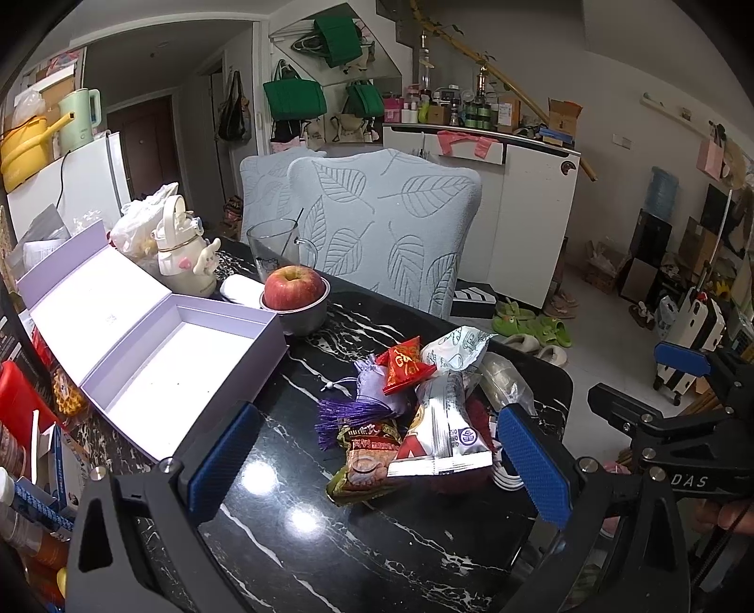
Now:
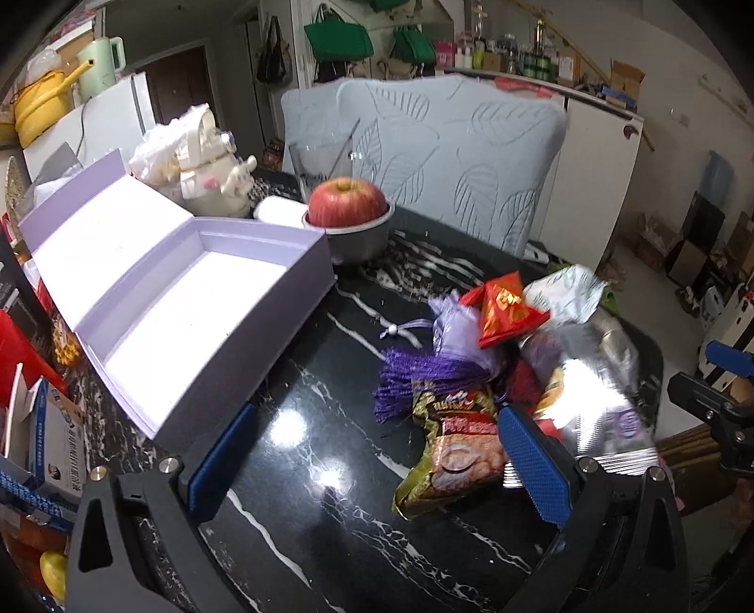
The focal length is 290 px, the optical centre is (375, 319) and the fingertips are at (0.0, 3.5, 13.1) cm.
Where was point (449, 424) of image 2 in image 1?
[357, 443]
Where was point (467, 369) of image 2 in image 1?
[373, 409]
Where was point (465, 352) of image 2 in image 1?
[374, 398]
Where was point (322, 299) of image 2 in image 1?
[278, 363]
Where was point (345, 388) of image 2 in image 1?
[298, 428]
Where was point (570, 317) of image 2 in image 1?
[451, 367]
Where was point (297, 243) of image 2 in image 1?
[256, 321]
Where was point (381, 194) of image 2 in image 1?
[320, 278]
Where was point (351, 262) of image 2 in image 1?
[298, 334]
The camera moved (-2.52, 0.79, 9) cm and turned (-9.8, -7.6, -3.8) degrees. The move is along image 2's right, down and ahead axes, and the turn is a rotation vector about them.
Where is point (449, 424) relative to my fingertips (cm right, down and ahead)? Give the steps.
Match in image 1: (357, 443)
Lens distortion: too large to triangulate
Depth ≈ 12.6 cm
Right of the camera ≈ 3.4 cm
Down from the camera ≈ 4.9 cm
From the fingertips = (right, down, depth) - fingertips = (3.4, 4.9, 12.6) - (0.0, 3.5, 13.1) = (3.4, 1.4, -0.5) cm
Between the fingers? maybe
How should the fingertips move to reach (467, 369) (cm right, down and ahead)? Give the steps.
Match in image 1: (373, 409)
Lens distortion: too large to triangulate
Depth ≈ 16.1 cm
Right of the camera ≈ 5.3 cm
Down from the camera ≈ 2.9 cm
From the fingertips = (right, down, depth) - fingertips = (5.3, 2.9, 16.1) - (0.0, 3.5, 13.1) = (5.3, -0.6, 3.0) cm
Between the fingers? no
